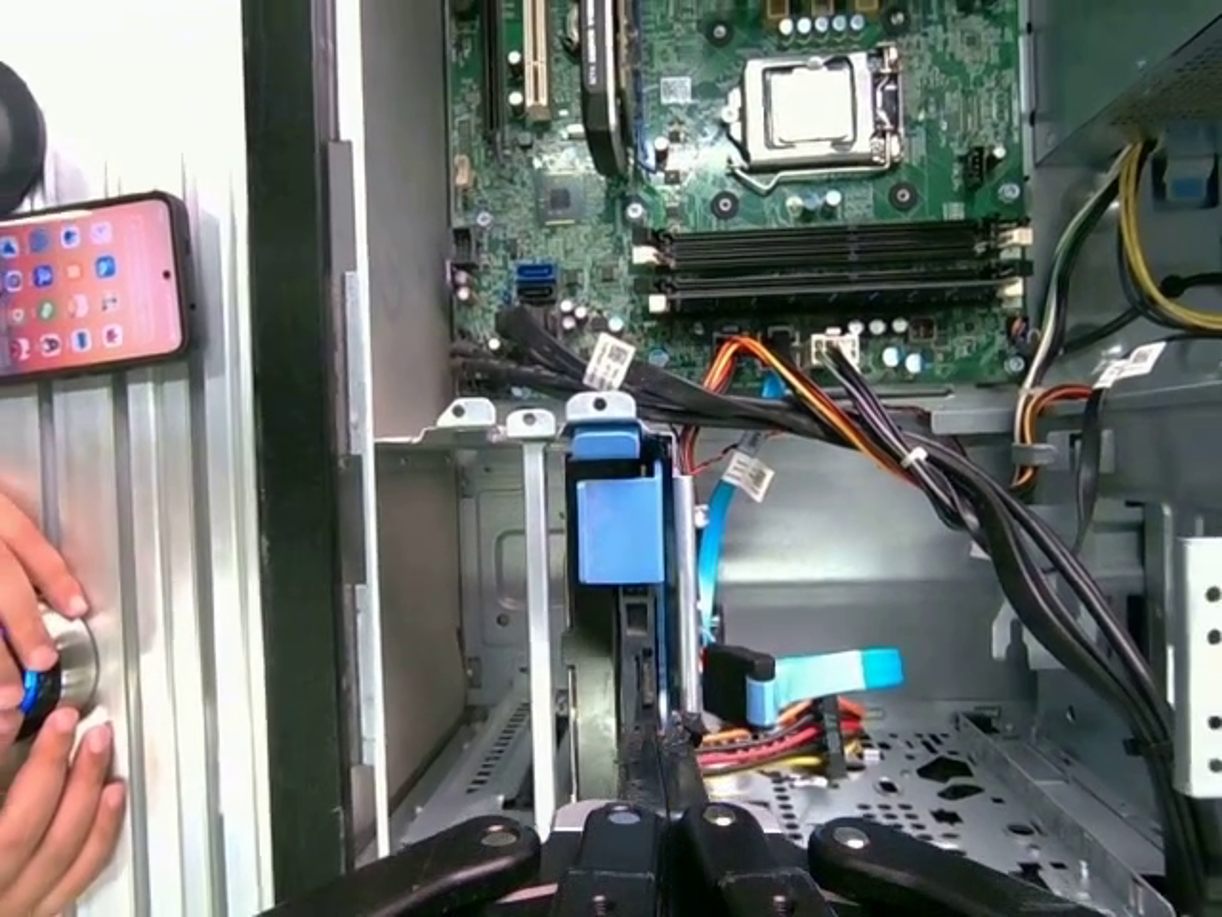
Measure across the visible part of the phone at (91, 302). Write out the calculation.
Physical size ≈ 7.7 cm
Opposite edges: (82, 205), (97, 366)
Apparent size = √((97 − 82)² + (366 − 205)²) = 162 px
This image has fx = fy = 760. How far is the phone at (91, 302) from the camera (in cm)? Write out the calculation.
Depth = focal length × physical size / apparent size = 760 × 7.7 / 162 = 36.1 cm
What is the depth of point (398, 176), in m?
0.27
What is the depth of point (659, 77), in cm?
32.8
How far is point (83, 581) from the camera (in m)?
0.37
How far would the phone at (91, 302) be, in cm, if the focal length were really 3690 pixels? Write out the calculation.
Depth = focal length × physical size / apparent size = 3690 × 7.7 / 162 = 175.4 cm
